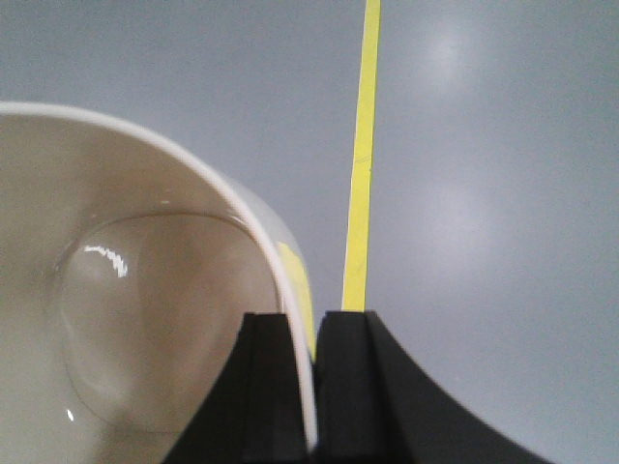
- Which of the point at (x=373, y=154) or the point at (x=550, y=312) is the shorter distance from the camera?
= point at (x=550, y=312)
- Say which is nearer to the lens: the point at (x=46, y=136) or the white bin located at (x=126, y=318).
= point at (x=46, y=136)
